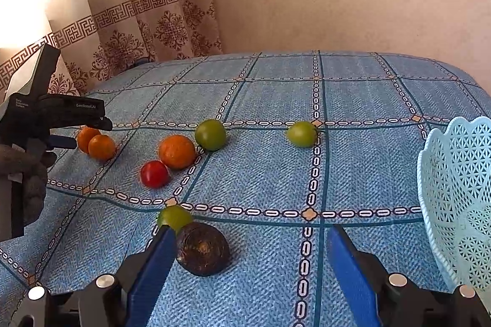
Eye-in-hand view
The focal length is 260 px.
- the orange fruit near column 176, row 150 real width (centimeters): 3.7
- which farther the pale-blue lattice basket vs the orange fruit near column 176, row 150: orange fruit
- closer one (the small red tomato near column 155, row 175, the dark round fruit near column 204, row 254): dark round fruit
